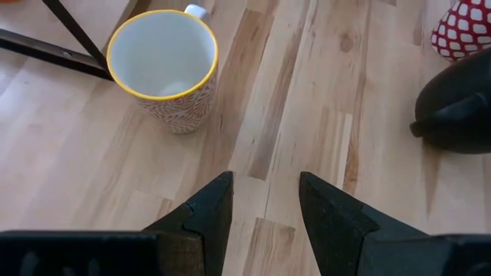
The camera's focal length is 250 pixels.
Operator: If you stood beside the camera facing the same way as the lens, which side is the white yellow-rimmed mug located at (x=163, y=50) on, left or right?
Robot: left
Operator: Taking x to grow rightward, would the offset dx = x_centre - x_object for the white yellow-rimmed mug located at (x=163, y=50) be negative or positive?
Robot: positive
